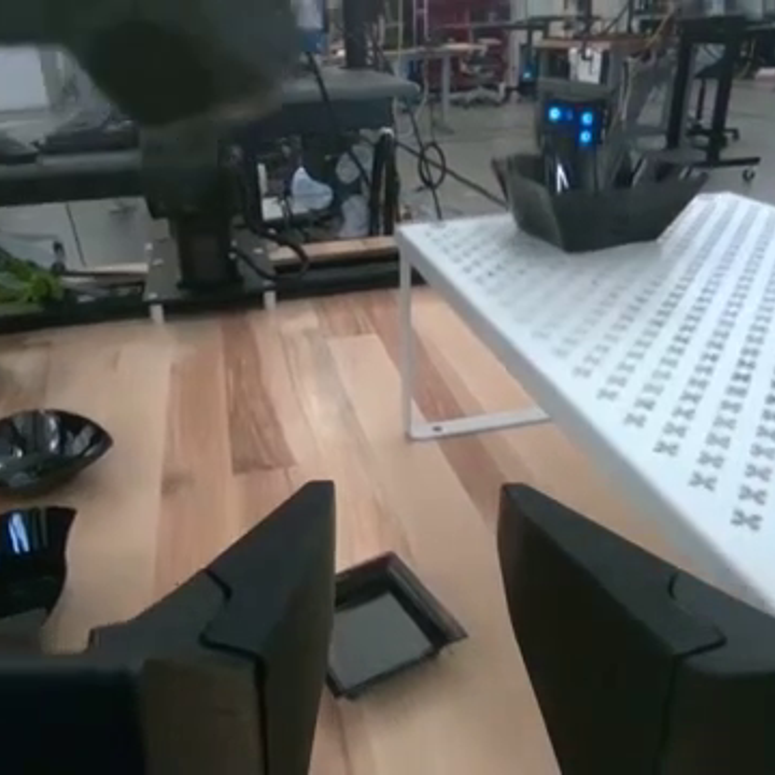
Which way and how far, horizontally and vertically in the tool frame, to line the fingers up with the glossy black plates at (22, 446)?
0.220 metres left; 0.130 metres down
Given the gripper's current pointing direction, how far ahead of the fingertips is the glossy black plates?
0.301 metres
